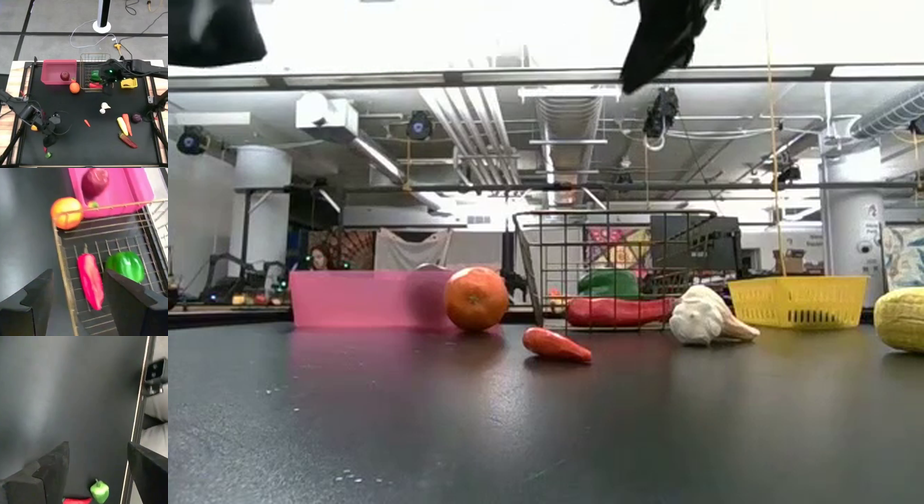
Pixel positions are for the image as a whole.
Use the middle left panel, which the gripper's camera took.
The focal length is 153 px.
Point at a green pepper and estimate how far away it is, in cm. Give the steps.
Position in the image: (126, 265)
Edge pixels: (110, 255), (144, 271)
Size in the image = sqrt((144 - 110)^2 + (271 - 255)^2) = 38 px
Physical size: about 7.6 cm
Distance = focal length * physical size / size in the image = 153 * 7.6 / 38 = 30.6 cm
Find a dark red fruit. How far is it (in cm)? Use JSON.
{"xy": [94, 179], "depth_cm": 35.4}
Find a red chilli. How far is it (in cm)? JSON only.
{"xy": [89, 280], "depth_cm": 33.4}
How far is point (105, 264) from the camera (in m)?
0.378
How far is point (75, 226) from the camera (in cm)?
39.5
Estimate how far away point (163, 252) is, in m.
0.387
